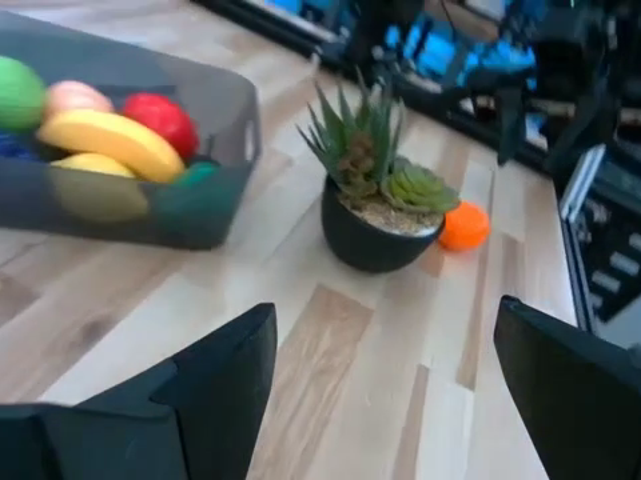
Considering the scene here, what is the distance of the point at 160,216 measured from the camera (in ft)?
0.93

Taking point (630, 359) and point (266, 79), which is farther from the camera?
point (266, 79)

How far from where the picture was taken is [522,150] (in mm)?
664

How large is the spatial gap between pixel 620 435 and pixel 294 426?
7.95 inches

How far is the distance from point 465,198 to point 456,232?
13.2 cm

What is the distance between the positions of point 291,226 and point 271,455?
190 millimetres

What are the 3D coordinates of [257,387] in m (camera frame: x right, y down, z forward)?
(-0.013, 0.031, 0.090)

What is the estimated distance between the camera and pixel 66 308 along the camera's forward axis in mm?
250

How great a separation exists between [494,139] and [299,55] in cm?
33.4

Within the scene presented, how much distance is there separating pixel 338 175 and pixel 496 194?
315 mm

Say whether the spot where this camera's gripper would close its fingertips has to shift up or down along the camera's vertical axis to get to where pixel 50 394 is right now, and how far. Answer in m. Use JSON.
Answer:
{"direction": "down", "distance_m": 0.055}

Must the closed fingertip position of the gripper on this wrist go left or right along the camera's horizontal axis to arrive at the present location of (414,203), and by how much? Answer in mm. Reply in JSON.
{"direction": "right", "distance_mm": 55}

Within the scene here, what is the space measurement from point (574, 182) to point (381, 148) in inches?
16.10

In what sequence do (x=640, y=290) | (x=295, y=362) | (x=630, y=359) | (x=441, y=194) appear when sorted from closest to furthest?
1. (x=630, y=359)
2. (x=295, y=362)
3. (x=441, y=194)
4. (x=640, y=290)

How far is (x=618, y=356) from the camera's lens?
2.73 inches

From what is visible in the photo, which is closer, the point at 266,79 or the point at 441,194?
the point at 441,194

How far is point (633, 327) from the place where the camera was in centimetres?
205.4

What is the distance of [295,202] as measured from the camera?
396 mm

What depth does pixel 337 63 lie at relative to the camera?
0.67 metres

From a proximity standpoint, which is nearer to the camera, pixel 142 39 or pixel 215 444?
pixel 215 444

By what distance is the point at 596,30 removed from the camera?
13.89 inches

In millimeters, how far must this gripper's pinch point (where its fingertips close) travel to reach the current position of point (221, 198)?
196

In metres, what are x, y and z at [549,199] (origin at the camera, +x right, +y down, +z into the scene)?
(0.326, -0.058, 0.597)

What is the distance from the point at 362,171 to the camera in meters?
0.31

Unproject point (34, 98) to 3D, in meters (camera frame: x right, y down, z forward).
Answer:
(-0.187, -0.093, 0.291)

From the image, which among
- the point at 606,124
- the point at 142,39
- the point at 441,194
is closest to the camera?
the point at 441,194

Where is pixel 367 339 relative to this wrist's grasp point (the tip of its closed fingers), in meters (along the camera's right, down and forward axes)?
(0.018, 0.050, 0.193)
